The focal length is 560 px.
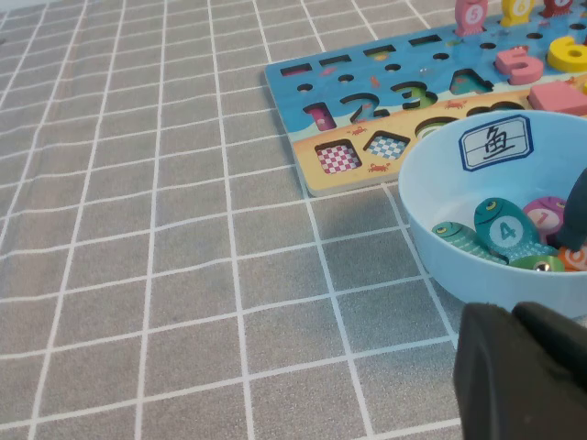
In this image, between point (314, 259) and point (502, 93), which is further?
point (502, 93)

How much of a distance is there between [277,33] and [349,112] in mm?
172

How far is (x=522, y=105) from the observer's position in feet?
1.229

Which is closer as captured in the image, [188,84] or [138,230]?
[138,230]

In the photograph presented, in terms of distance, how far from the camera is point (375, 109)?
39.9cm

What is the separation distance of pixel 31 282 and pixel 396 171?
22.3 centimetres

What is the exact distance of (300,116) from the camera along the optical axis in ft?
1.330

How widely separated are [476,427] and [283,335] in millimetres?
168

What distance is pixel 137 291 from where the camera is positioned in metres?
0.304

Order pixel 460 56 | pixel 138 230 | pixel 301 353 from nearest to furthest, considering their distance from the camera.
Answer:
pixel 301 353
pixel 138 230
pixel 460 56

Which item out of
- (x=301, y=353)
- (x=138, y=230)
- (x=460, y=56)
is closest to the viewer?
(x=301, y=353)

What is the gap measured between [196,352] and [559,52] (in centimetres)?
33.0

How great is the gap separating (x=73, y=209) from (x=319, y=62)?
0.230 m

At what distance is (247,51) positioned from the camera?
20.00 inches

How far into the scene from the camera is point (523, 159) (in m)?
0.309

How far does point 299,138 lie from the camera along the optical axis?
38.3cm

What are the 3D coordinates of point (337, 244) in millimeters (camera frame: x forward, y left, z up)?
(307, -24, -11)

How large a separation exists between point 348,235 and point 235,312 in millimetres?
77

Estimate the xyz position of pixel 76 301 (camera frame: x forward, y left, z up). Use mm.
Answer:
(305, 119, -41)

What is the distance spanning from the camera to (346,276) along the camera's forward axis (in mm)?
289

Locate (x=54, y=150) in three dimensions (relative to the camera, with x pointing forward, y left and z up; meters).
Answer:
(0.425, 0.182, 0.056)

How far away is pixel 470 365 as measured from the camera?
4.25 inches

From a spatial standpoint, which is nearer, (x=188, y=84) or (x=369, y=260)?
(x=369, y=260)
